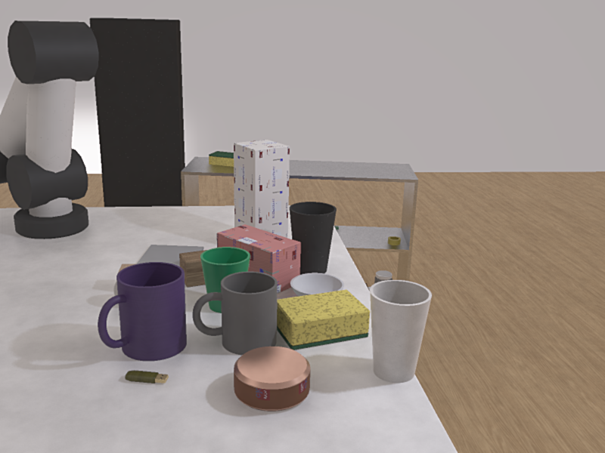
the cup seen at (313, 234) vs the USB stick seen at (146, 377) depth delta (mm) = 277
the sponge seen at (321, 319) range from camera (mm) = 783
the point at (288, 275) distance from lens (mm) = 952
depth to the mug seen at (243, 312) (mm) = 748
the point at (195, 244) behind the point at (397, 378) (depth) (mm) = 418
more remote of the point at (170, 107) and the point at (370, 435) = point at (170, 107)
the point at (290, 322) observed depth (mm) = 776
the point at (39, 121) z-depth (mm) = 1071
